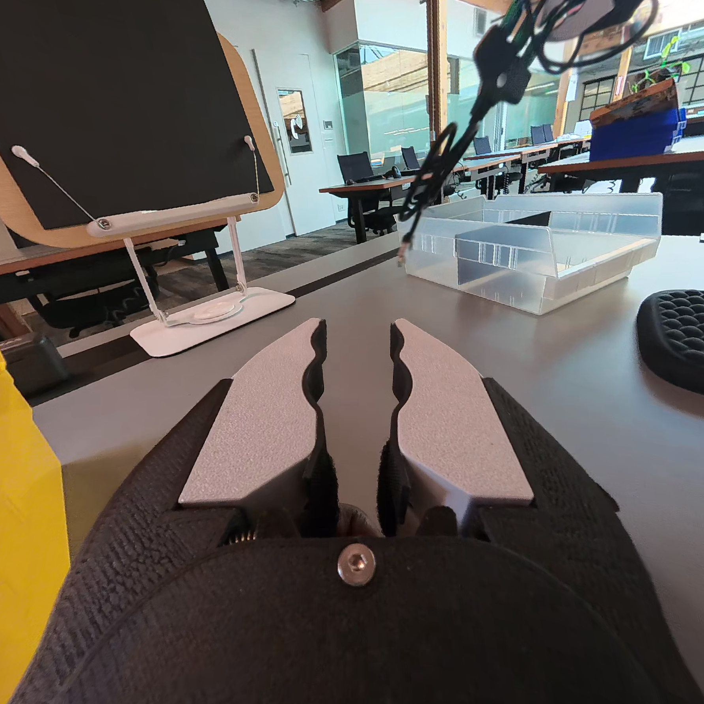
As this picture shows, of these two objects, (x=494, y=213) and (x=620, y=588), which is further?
(x=494, y=213)

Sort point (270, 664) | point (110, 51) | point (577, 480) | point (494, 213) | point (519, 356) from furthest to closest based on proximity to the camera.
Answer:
point (494, 213) → point (110, 51) → point (519, 356) → point (577, 480) → point (270, 664)

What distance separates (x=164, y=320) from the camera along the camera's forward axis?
1.605 ft

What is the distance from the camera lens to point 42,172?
0.33m

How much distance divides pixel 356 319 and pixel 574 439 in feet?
0.93

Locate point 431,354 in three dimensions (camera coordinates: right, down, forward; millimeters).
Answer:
(26, 1, 102)

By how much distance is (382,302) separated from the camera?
0.47 meters

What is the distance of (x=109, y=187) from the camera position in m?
0.37

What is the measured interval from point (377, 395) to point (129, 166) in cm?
39.7

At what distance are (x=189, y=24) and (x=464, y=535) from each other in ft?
2.07

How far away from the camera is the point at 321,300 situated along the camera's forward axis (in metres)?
0.51

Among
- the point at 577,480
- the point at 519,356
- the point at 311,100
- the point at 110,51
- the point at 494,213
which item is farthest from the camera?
the point at 311,100

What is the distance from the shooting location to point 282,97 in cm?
451.5

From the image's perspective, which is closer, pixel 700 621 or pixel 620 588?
pixel 620 588

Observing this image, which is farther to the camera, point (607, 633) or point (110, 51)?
point (110, 51)

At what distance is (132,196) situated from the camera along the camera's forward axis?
0.38 m

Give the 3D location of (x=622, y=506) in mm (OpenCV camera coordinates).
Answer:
(147, 83, 169)

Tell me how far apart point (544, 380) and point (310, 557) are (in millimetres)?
275

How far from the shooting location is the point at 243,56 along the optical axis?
4.05 metres

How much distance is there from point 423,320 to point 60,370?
1.442 ft

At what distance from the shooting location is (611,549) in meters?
0.05

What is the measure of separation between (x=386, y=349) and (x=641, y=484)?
22.7 centimetres

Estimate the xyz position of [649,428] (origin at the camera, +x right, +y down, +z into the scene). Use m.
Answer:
(0.201, 0.051, 0.209)
